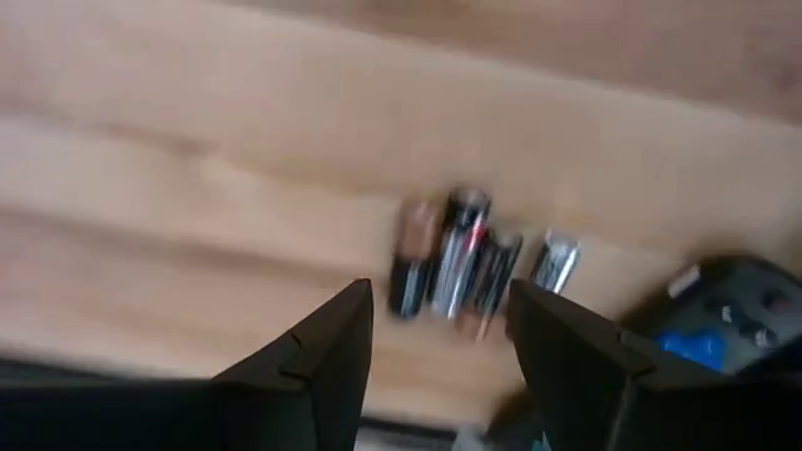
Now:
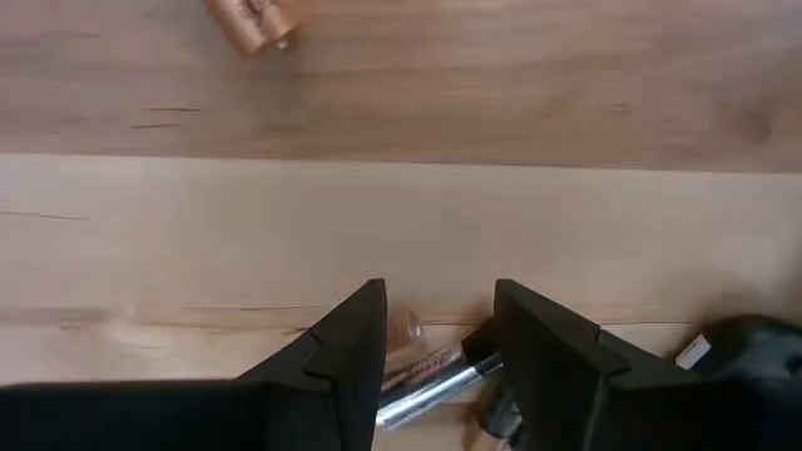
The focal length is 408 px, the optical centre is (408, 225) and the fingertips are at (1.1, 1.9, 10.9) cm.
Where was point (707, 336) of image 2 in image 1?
[700, 269]
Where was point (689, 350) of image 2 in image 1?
[681, 277]
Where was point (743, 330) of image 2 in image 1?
[733, 268]
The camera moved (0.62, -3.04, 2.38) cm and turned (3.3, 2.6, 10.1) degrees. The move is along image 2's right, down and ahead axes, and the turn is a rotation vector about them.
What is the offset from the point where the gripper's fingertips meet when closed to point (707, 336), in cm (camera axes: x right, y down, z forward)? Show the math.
Match in image 1: (700, 269)
Lens distortion: small
Corrected for the turn = (700, 269) rotated by (-3.3, -2.6, -10.1) degrees = (679, 242)
Disparity in y = 242 − 336 = -94 px
Pixels from centre = 242 − 225 = 17 px
Depth = (focal length × move down − pixels from centre × move ahead) ÷ disparity = (408 × (-3.04) − 17 × 2.38) ÷ (-94) = (-1240.32 − 40.46) ÷ (-94) = -1280.78 ÷ (-94) = 13.6 cm
Right of the camera = (x − centre x) × depth ÷ focal length = (707 − 408) × 13.6 ÷ 408 = 10.0 cm
Down from the camera = (y − centre y) × depth ÷ focal length = (336 − 225) × 13.6 ÷ 408 = 3.7 cm
Offset = (right, down, depth) − fingertips = (10.0, 3.7, 13.6) − (1.1, 1.9, 10.9) = (8.9, 1.8, 2.7) cm
Between the fingers? no
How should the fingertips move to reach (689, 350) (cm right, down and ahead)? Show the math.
Match in image 1: (681, 277)
Lens distortion: small
Corrected for the turn = (681, 277) rotated by (-3.3, -2.6, -10.1) degrees = (663, 253)
Disparity in y = 253 − 350 = -97 px
Pixels from centre = 253 − 225 = 28 px
Depth = (focal length × move down − pixels from centre × move ahead) ÷ disparity = (408 × (-3.04) − 28 × 2.38) ÷ (-97) = (-1240.32 − 66.64) ÷ (-97) = -1306.96 ÷ (-97) = 13.5 cm
Right of the camera = (x − centre x) × depth ÷ focal length = (689 − 408) × 13.5 ÷ 408 = 9.3 cm
Down from the camera = (y − centre y) × depth ÷ focal length = (350 − 225) × 13.5 ÷ 408 = 4.1 cm
Offset = (right, down, depth) − fingertips = (9.3, 4.1, 13.5) − (1.1, 1.9, 10.9) = (8.2, 2.2, 2.6) cm
Between the fingers? no
